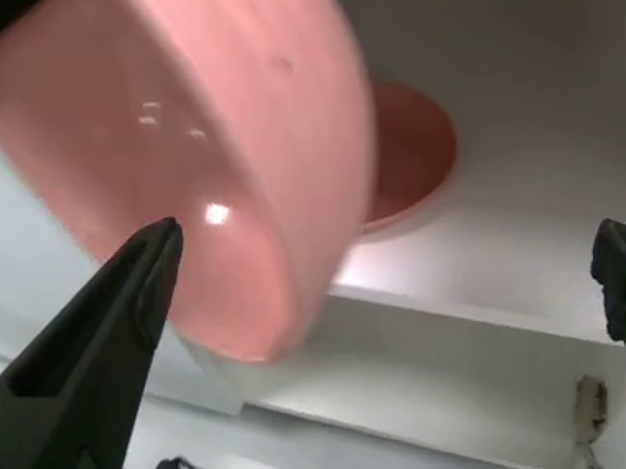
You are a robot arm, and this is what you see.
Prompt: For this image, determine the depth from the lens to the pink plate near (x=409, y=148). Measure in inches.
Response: ~15.0 in

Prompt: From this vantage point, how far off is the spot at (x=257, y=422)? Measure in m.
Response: ~0.708 m

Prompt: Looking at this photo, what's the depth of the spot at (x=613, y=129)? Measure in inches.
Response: ~14.7 in

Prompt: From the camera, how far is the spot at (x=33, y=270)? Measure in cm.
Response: ~40.3 cm

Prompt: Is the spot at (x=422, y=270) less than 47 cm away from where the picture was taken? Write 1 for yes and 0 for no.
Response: 1

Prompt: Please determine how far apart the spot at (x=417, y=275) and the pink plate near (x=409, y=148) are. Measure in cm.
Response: ~9.7 cm

